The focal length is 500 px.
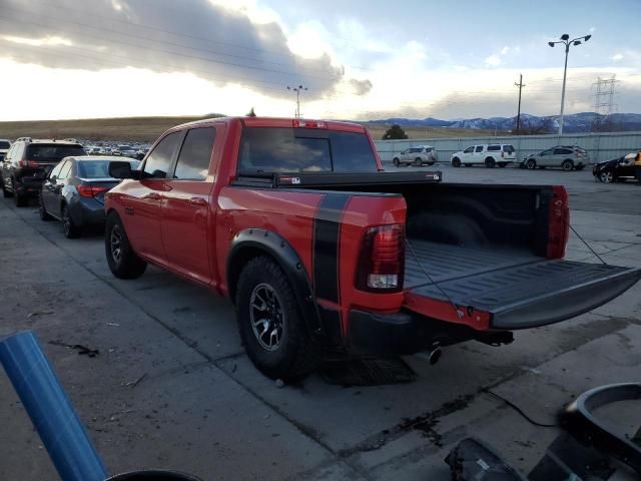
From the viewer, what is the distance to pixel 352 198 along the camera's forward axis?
114 inches

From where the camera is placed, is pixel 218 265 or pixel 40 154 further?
pixel 40 154

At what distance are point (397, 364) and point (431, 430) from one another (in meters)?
0.92

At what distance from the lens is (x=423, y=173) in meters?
4.45

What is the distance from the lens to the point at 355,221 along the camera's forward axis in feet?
9.20

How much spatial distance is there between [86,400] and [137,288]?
112 inches

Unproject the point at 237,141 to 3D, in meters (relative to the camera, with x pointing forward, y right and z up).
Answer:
(4.19, -0.69, 0.82)

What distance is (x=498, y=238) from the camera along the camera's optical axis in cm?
429

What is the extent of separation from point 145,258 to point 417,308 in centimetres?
380

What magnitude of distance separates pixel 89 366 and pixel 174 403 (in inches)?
40.5

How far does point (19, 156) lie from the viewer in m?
14.2

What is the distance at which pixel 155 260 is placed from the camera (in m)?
5.37

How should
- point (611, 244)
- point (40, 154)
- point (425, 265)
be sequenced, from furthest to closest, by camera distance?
point (40, 154), point (611, 244), point (425, 265)

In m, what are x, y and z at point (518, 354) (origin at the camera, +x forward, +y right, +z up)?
(4.34, 1.70, -0.98)

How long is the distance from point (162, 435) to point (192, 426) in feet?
0.61

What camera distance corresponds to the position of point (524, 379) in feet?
12.6

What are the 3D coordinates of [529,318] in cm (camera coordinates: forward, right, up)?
(271, 112, -42)

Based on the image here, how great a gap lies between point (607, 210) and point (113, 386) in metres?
14.5

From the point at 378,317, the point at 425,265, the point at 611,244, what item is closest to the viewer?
the point at 378,317

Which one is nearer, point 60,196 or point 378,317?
point 378,317

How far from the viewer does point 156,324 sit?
4.93m

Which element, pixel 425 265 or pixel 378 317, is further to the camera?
pixel 425 265

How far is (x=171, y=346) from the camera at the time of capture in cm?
439
